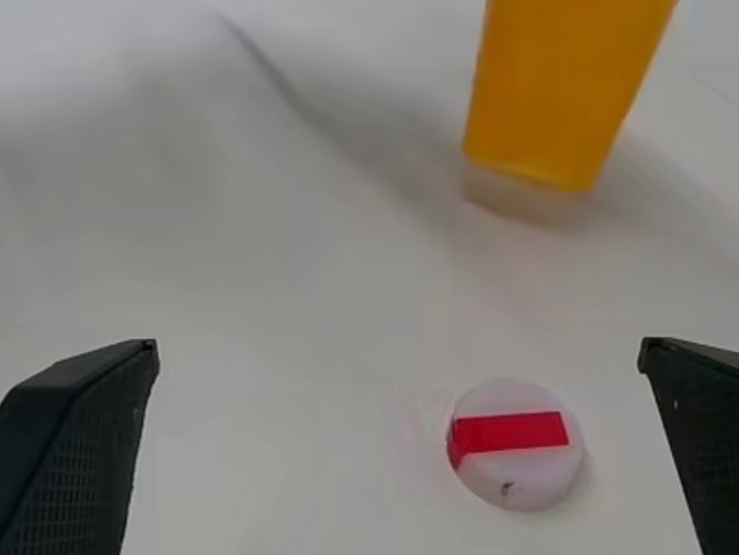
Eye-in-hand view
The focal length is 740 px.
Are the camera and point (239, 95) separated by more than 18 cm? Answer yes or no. Yes
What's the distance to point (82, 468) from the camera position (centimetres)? 7.3 cm
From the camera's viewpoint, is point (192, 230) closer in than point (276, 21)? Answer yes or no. Yes
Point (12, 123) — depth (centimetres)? 34.1 cm
